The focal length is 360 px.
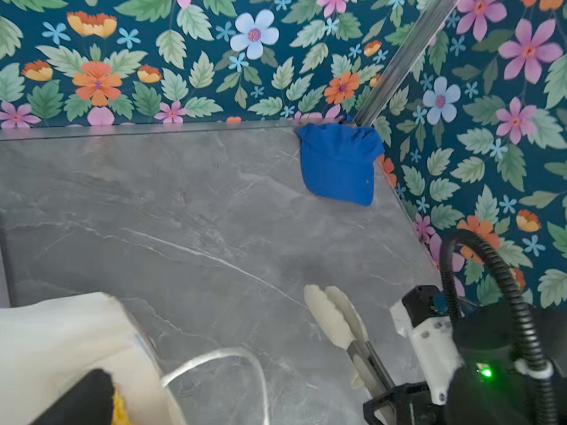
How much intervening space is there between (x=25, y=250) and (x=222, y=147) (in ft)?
1.129

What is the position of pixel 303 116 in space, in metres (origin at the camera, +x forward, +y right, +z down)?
(0.814, 0.046, -0.211)

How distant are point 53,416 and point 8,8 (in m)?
0.552

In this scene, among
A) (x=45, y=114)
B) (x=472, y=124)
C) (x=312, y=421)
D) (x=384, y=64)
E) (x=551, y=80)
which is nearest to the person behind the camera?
(x=312, y=421)

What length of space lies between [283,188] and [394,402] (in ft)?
1.373

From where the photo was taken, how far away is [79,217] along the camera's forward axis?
0.531m

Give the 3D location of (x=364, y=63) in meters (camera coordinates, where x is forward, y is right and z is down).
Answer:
(0.748, 0.173, -0.302)

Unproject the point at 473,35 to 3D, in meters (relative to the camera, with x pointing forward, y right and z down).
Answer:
(0.632, 0.349, -0.305)

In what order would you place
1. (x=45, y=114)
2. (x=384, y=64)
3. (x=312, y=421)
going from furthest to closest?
1. (x=384, y=64)
2. (x=45, y=114)
3. (x=312, y=421)

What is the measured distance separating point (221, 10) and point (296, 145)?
11.61 inches

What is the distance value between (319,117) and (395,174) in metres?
0.223

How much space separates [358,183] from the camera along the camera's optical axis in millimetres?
714

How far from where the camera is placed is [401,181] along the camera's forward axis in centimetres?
83.9

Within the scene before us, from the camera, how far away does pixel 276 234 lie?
0.628 metres

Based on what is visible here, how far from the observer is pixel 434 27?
68.3cm

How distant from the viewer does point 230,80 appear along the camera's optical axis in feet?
2.160

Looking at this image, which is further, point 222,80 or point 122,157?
point 222,80

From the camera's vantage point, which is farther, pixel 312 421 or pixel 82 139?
pixel 82 139

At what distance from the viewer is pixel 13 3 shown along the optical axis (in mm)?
436

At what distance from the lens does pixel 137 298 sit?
0.503m

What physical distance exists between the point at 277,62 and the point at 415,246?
43.6cm

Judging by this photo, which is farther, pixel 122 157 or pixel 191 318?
pixel 122 157

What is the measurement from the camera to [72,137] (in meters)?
0.590
